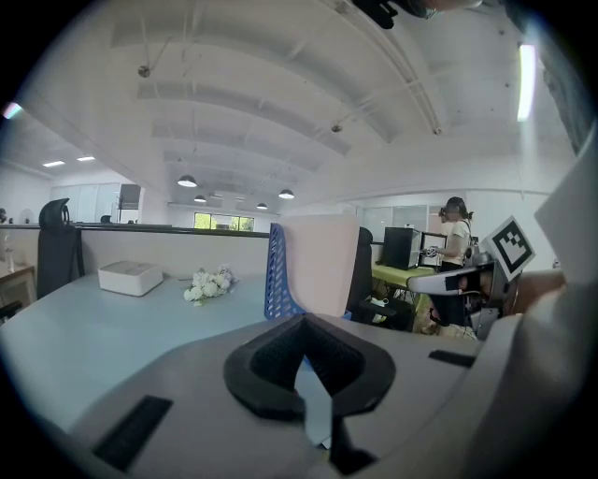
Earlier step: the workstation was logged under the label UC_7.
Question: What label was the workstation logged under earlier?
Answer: The workstation was logged under the label UC_7.

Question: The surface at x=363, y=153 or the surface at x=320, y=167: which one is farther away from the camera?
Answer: the surface at x=320, y=167

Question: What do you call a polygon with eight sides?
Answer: A polygon with eight sides is called an octagon.

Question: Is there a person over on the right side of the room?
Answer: Yes, someone is standing there.

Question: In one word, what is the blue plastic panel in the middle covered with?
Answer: Holes

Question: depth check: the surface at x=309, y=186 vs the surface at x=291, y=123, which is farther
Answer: the surface at x=309, y=186

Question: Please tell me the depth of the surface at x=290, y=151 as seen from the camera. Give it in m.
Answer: 3.83 m

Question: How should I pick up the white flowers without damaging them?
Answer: Grip them gently from low down, near the stems, so the petals don't get crushed.

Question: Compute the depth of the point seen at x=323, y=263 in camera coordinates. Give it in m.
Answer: 0.29 m

